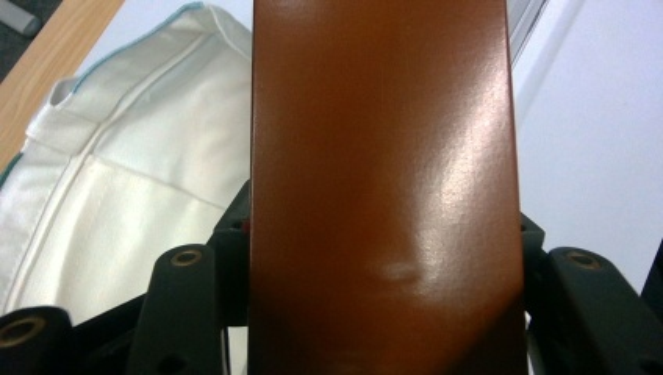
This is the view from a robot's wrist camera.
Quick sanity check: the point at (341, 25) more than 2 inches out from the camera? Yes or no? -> Yes.
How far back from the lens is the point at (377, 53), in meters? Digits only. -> 0.075
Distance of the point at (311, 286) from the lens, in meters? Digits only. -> 0.070
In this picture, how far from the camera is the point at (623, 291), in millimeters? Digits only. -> 62
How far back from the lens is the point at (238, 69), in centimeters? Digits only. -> 24.1
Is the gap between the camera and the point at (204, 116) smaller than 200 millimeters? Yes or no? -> No.
